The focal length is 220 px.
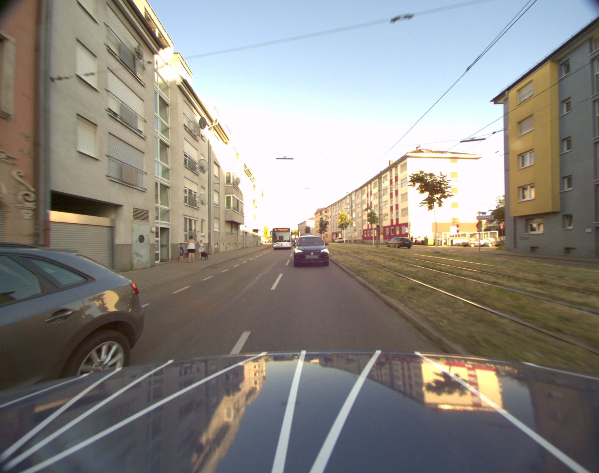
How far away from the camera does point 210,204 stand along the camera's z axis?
800 inches

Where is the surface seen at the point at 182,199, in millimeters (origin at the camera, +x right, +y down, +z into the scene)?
(-8000, -2499, 15384)

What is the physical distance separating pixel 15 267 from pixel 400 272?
9410 millimetres

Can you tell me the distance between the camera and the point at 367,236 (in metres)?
58.1

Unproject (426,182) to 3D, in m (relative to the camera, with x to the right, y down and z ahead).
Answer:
(9.92, -4.17, 17.08)

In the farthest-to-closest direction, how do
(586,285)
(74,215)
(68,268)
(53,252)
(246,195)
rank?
(246,195) → (74,215) → (53,252) → (586,285) → (68,268)

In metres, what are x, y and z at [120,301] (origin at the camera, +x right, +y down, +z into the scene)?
(-2.00, 0.73, 2.50)

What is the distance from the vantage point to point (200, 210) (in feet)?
59.9

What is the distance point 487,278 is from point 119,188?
1487 cm

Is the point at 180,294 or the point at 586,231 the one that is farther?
the point at 586,231

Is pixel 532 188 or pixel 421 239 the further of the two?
pixel 421 239

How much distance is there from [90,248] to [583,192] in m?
28.4

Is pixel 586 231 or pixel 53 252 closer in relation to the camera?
pixel 53 252

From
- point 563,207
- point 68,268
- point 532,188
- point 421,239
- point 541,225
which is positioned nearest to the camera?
point 68,268

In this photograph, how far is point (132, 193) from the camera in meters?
10.8

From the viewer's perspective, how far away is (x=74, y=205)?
10.0 meters

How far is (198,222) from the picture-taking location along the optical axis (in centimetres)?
1777

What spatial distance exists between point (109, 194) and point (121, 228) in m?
1.54

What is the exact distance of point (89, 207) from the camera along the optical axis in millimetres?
10050

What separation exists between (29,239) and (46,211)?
0.91 m

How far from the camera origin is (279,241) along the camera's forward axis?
2888 cm

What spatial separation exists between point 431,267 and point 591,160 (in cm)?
1546

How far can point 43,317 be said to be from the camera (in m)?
1.77
